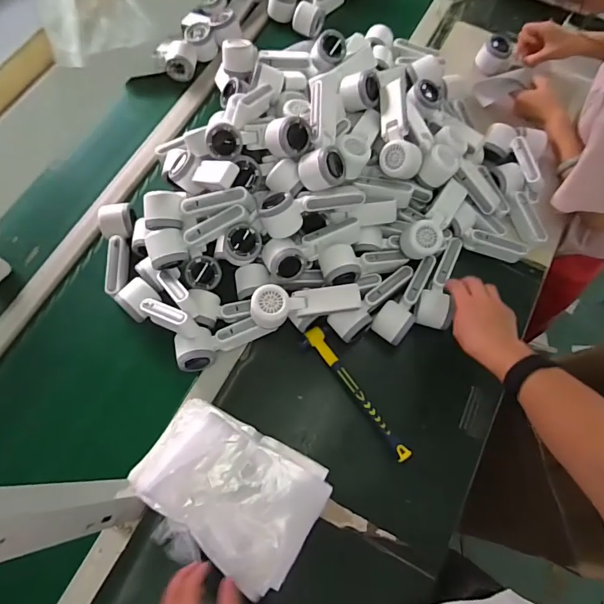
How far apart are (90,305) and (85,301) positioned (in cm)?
1.3

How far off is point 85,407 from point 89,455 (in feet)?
0.23

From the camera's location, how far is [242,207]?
2.190 feet

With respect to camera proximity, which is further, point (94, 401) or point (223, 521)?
point (94, 401)

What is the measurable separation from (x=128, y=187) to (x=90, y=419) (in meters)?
0.43

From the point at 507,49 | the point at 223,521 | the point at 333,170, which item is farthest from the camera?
the point at 507,49

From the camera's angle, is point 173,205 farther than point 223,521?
Yes

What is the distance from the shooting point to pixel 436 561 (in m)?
0.61

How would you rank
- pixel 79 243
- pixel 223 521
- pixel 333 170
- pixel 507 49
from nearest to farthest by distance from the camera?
pixel 223 521 < pixel 333 170 < pixel 79 243 < pixel 507 49

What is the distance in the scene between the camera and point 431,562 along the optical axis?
61.5cm

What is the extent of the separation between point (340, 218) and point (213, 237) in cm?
21.0

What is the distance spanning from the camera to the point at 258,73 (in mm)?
763

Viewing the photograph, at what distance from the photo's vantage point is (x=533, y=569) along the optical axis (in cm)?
81.1

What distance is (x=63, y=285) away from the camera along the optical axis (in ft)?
2.50

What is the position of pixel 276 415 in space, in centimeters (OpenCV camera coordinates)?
(-4.0, 17.8, 68.4)

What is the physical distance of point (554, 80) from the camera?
0.95m

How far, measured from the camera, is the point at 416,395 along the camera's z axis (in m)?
0.69

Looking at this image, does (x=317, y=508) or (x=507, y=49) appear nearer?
(x=317, y=508)

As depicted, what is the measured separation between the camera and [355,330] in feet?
2.30

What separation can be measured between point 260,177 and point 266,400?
0.37m

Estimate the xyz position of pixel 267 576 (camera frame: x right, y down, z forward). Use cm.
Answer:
(-4.4, 35.0, 55.6)

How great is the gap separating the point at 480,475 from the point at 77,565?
2.508 ft

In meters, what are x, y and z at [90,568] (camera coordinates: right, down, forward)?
(-0.292, 0.368, 0.603)
